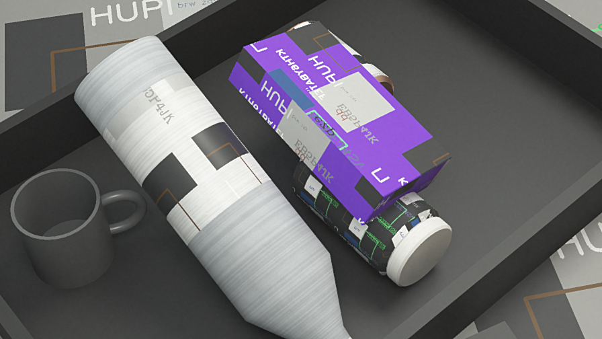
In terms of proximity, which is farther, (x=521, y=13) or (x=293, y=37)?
(x=521, y=13)

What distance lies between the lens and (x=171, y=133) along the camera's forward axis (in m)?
0.746

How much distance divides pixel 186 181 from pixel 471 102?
0.352 meters

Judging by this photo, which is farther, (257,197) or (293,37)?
(293,37)

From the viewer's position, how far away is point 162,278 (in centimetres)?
83.5

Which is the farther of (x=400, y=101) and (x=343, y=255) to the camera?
(x=400, y=101)

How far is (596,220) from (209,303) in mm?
364

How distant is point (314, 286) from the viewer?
74.1 cm

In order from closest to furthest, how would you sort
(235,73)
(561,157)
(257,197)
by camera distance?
(257,197)
(235,73)
(561,157)

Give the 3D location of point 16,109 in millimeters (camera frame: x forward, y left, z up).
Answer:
(967, 292, 61)

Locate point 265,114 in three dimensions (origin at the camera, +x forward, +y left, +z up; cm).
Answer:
(81.4, 3.1, 4.8)

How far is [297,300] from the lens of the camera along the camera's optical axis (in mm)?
736

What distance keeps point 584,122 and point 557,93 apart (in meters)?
0.044

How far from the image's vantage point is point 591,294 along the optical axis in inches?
32.38

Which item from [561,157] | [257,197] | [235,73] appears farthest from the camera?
[561,157]

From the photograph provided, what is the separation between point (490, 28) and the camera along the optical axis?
1019 mm

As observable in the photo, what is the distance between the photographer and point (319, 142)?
30.72 inches

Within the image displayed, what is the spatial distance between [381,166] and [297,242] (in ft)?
0.316

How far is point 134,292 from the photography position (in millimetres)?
826

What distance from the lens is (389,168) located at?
776mm

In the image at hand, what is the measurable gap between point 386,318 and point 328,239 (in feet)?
0.312

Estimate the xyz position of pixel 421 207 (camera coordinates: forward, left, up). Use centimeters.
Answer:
(79.4, -10.2, -3.2)

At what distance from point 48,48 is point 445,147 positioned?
17.42 inches
